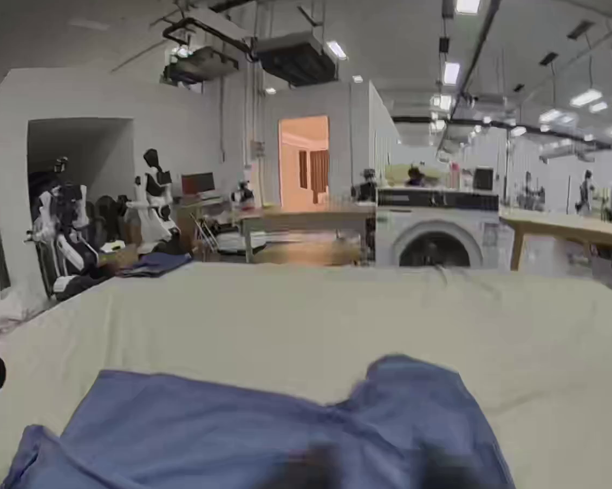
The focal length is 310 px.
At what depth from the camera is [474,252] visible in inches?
51.16

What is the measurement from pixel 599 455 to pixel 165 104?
21.425 ft

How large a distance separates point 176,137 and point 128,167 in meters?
1.16

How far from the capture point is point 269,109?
663.3 centimetres

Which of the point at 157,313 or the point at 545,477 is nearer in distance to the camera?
the point at 545,477

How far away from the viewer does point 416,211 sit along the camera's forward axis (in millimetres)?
1352

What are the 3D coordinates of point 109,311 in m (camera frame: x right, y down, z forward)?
(-0.605, 0.163, 0.814)

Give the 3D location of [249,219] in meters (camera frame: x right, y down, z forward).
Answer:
(-0.322, -0.147, 1.753)

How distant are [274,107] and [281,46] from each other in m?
1.87

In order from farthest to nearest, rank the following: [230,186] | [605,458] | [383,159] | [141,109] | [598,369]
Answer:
[383,159], [230,186], [141,109], [598,369], [605,458]

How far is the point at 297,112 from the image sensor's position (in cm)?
646.9

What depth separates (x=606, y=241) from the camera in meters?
1.00

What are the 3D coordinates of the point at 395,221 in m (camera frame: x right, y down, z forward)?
(0.409, -0.115, 1.400)

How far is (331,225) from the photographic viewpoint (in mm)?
1677

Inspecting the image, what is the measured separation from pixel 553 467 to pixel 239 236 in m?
4.11

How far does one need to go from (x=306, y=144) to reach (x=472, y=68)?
4.21 metres

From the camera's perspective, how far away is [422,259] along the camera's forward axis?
141.4 centimetres

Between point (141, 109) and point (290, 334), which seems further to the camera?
point (141, 109)

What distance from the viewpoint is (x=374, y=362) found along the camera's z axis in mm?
420

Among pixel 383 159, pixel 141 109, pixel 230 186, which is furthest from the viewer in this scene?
pixel 383 159

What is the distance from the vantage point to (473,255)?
4.280 feet

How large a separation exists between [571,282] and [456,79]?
25.443ft
